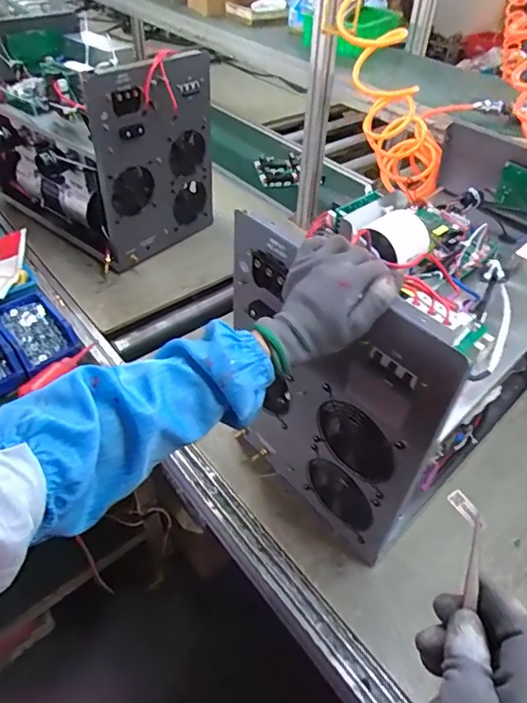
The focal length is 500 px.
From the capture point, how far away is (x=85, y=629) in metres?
1.44

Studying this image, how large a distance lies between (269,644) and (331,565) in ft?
2.69

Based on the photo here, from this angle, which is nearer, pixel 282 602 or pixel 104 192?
pixel 282 602

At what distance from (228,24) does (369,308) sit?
1.38m

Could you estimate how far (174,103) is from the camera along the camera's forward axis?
102.9 centimetres

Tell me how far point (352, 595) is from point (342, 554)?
70mm

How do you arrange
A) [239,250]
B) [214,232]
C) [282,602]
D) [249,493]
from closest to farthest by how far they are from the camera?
1. [239,250]
2. [282,602]
3. [249,493]
4. [214,232]

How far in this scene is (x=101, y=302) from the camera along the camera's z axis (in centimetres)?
116.8

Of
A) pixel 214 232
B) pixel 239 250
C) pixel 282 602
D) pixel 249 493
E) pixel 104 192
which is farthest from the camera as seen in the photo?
pixel 214 232

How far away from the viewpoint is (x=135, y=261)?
3.970 feet

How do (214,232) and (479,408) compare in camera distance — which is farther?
(214,232)

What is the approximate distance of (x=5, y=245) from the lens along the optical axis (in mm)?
1066

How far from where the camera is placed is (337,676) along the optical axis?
0.67 m

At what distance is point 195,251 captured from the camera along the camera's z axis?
133.0cm

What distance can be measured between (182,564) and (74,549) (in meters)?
0.44

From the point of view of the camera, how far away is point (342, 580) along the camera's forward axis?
2.386 feet

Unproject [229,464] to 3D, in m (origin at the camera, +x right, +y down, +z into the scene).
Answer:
(-0.055, 0.188, 0.865)

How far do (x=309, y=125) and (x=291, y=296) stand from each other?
91.4 cm

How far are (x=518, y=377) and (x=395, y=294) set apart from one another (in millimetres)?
658

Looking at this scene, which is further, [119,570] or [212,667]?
[212,667]

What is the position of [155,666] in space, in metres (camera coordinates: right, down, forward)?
(-0.285, 0.837, 1.426)

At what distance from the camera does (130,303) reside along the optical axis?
1.14 m

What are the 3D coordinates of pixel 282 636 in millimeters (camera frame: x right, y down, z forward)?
(54, 764, 1415)
